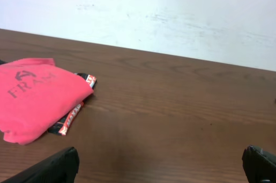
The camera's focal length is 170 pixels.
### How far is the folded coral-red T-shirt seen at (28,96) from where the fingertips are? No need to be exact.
371 millimetres.

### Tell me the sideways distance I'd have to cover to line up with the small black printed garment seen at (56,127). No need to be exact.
231 millimetres left.

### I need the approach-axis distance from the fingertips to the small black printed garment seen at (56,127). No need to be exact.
237 millimetres.

